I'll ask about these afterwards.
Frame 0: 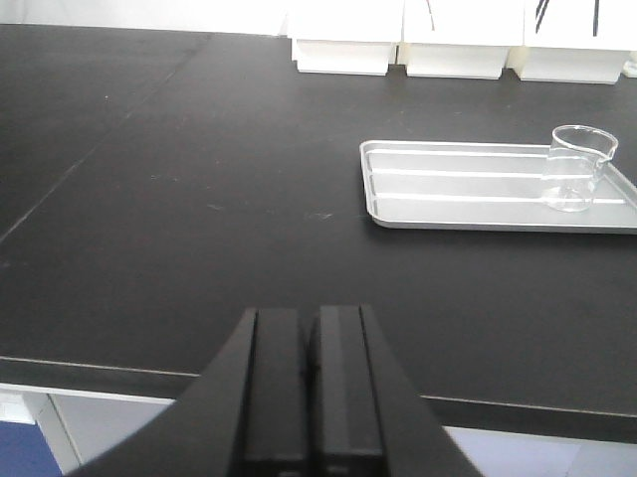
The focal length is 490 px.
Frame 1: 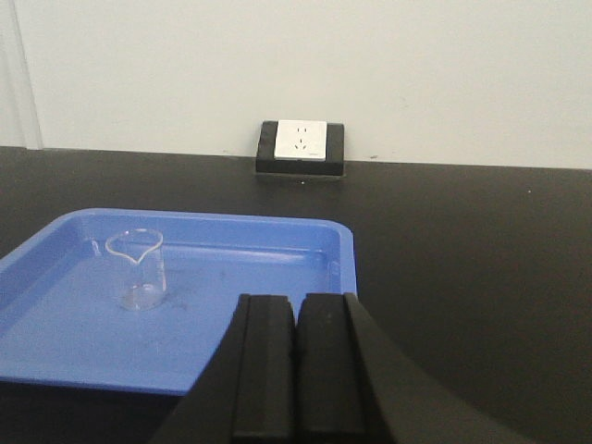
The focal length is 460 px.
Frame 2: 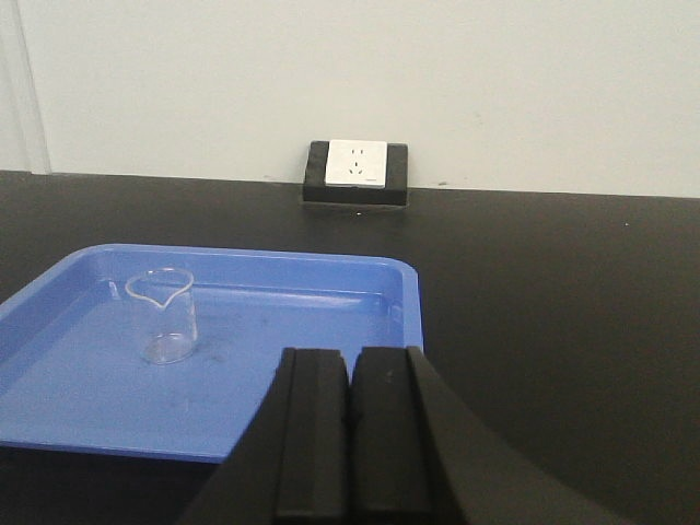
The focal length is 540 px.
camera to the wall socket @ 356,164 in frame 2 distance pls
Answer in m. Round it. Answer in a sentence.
It's roughly 0.78m from the lens.
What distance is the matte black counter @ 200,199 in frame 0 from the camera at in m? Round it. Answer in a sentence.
The matte black counter @ 200,199 in frame 0 sits about 0.43m away.
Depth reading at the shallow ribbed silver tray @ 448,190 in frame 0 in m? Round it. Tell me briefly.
Estimated at 0.44m.
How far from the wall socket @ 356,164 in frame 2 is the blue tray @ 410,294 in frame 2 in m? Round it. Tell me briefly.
About 0.35m.
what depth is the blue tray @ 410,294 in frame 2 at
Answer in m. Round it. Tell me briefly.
0.47m.
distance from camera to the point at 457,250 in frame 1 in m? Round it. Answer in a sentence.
The camera is 0.54m from the point at 457,250 in frame 1.
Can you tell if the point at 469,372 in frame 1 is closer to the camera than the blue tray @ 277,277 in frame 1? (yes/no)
yes
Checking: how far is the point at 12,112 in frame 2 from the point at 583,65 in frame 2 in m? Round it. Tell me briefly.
0.86m
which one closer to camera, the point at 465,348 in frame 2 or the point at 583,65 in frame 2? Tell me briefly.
Looks like the point at 465,348 in frame 2.
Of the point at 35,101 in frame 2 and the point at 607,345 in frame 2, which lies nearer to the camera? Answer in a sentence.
Pretty sure it's the point at 607,345 in frame 2.
